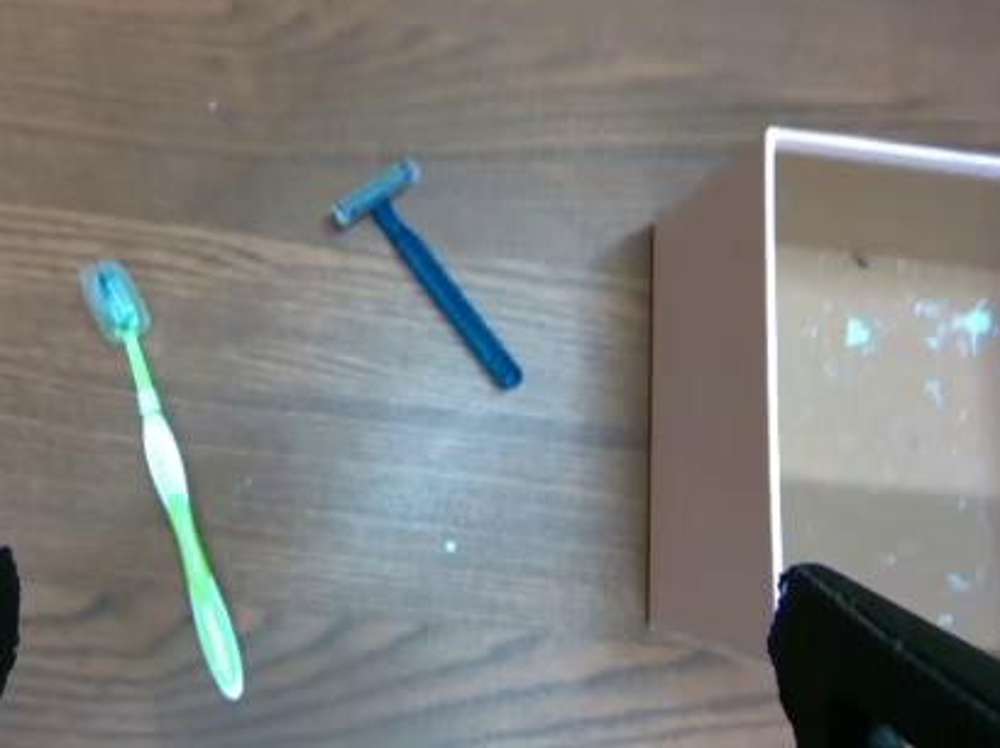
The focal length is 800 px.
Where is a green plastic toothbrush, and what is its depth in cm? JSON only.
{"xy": [121, 309], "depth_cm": 33.1}
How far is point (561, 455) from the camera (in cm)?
35.4
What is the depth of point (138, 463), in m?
0.336
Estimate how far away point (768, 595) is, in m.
0.248
